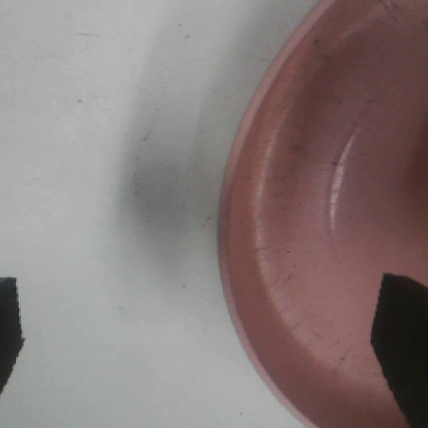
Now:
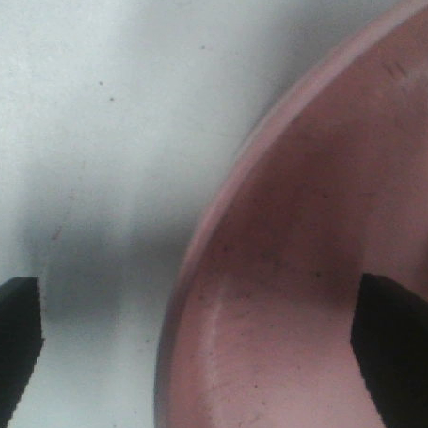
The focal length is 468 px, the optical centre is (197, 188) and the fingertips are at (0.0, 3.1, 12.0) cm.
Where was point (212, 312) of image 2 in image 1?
[256, 190]
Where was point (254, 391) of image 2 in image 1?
[287, 256]
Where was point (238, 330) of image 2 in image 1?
[275, 206]
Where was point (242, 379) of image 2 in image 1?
[278, 245]
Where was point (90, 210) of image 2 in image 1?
[169, 119]
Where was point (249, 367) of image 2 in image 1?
[284, 236]
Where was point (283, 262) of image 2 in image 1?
[308, 154]
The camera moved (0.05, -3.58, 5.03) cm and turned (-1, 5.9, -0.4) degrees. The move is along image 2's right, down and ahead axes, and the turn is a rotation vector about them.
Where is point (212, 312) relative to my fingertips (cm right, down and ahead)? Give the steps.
Same point in image 1: (256, 190)
Lens distortion: small
With the camera's turn undone = (256, 190) rotated by (1, -5.9, 0.4) degrees = (208, 182)
Shift in y = 182 − 312 = -130 px
Pixels from centre = 182 − 188 = -6 px
Depth = (focal length × move down − pixels from centre × move ahead) ÷ shift = (468 × (-3.58) − (-6) × 5.03) ÷ (-130) = (-1675.44 − (-30.18)) ÷ (-130) = -1645.26 ÷ (-130) = 12.7 cm
Right of the camera = (x − centre x) × depth ÷ focal length = (212 − 197) × 12.7 ÷ 468 = 0.4 cm
Down from the camera = (y − centre y) × depth ÷ focal length = (312 − 188) × 12.7 ÷ 468 = 3.4 cm
From the fingertips = (right, down, depth) − fingertips = (0.4, 3.4, 12.7) − (0.0, 3.1, 12.0) = (0.4, 0.3, 0.7) cm
Between the fingers? maybe
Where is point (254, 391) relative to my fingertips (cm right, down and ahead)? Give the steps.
Same point in image 1: (287, 256)
Lens distortion: small
With the camera's turn undone = (287, 256) rotated by (1, -5.9, 0.4) degrees = (237, 247)
Shift in y = 247 − 391 = -144 px
Pixels from centre = 247 − 188 = 59 px
Depth = (focal length × move down − pixels from centre × move ahead) ÷ shift = (468 × (-3.58) − 59 × 5.03) ÷ (-144) = (-1675.44 − 296.77) ÷ (-144) = -1972.21 ÷ (-144) = 13.7 cm
Right of the camera = (x − centre x) × depth ÷ focal length = (254 − 197) × 13.7 ÷ 468 = 1.7 cm
Down from the camera = (y − centre y) × depth ÷ focal length = (391 − 188) × 13.7 ÷ 468 = 5.9 cm
From the fingertips = (right, down, depth) − fingertips = (1.7, 5.9, 13.7) − (0.0, 3.1, 12.0) = (1.7, 2.8, 1.7) cm
Between the fingers? no
